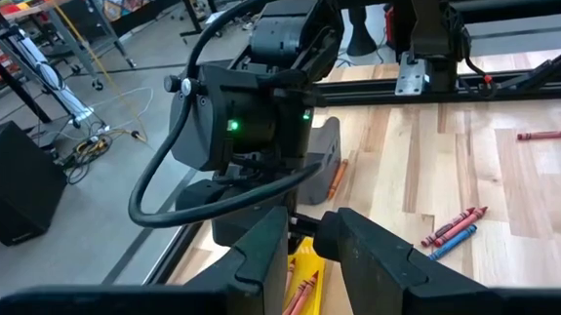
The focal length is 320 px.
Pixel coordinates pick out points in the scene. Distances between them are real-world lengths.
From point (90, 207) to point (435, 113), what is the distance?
2.233 meters

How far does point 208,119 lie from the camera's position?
0.221m

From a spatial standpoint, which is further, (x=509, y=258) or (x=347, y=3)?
(x=347, y=3)

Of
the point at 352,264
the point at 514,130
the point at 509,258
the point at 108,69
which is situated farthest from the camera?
the point at 108,69

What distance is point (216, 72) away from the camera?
0.752 feet

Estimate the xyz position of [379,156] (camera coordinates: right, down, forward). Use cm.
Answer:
(17.2, -0.2, 54.9)

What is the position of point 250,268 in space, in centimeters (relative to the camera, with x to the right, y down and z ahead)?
(-0.6, 2.3, 6.3)

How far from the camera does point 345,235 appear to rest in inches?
3.67

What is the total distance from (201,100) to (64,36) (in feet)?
14.112

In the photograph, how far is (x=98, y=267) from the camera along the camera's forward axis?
5.516 feet

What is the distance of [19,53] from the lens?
2744 mm

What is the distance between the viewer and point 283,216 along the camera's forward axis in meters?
0.096

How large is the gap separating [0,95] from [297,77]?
579.5 centimetres

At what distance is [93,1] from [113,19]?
116.2cm

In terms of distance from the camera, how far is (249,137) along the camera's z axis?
0.245m

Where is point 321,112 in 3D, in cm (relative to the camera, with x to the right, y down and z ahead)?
(9.0, -9.8, 69.9)

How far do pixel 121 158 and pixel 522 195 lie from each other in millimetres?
2612

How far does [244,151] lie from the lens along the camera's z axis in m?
0.255

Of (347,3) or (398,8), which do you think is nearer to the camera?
(398,8)

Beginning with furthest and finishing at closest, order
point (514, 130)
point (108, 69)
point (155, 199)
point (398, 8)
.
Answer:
1. point (108, 69)
2. point (155, 199)
3. point (398, 8)
4. point (514, 130)

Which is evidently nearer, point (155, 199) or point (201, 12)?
point (155, 199)

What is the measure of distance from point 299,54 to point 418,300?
9.14 inches

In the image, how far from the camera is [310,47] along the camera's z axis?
259 mm
